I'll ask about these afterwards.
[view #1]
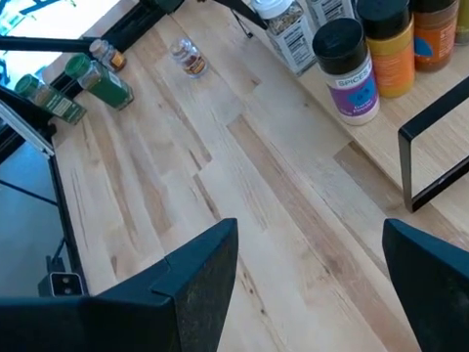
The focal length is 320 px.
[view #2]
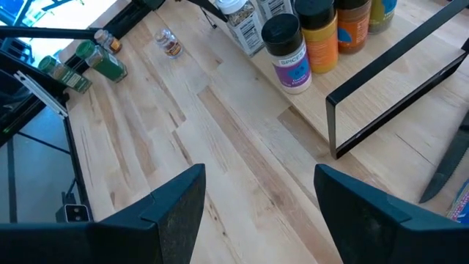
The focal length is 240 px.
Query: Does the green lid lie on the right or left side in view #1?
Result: Left
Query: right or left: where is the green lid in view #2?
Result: Left
